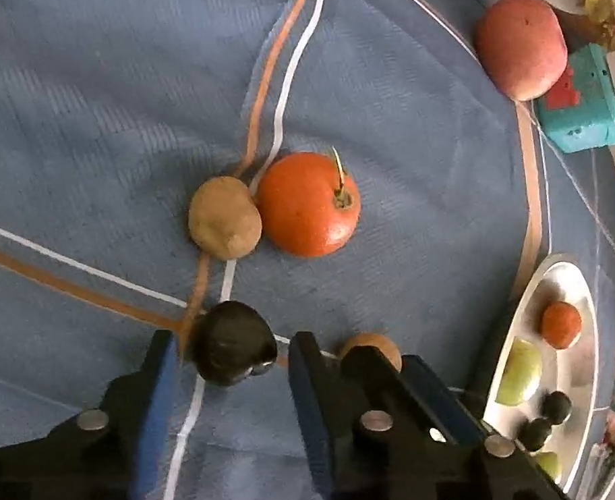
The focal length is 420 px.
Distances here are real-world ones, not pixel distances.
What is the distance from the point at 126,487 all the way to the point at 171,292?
0.072 m

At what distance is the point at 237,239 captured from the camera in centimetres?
12.3

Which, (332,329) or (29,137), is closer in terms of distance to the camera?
(29,137)

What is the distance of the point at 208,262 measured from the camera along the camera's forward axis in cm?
13.4

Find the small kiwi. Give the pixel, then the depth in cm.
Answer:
[223,218], 12.1 cm

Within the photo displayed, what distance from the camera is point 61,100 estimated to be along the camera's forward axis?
10.6 centimetres

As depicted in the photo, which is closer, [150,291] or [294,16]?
[150,291]

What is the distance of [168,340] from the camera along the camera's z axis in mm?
106

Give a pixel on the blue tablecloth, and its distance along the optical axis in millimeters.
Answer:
(20, 61), 98 millimeters

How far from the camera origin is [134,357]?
11.6 centimetres

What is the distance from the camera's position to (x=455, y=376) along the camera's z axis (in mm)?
209

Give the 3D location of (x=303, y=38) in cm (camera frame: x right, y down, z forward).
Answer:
(0.1, -9.1, 16.4)

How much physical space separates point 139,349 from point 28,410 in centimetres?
4.1

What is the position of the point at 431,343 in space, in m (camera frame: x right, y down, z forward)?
(0.063, 0.046, 0.198)

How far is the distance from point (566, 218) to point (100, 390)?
37.7 cm

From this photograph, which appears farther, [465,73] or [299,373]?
[465,73]

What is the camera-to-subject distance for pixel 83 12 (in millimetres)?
111

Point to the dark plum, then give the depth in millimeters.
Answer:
[231, 342], 118 millimeters

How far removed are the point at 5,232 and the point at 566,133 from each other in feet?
1.351

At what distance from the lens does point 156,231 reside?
0.124 meters
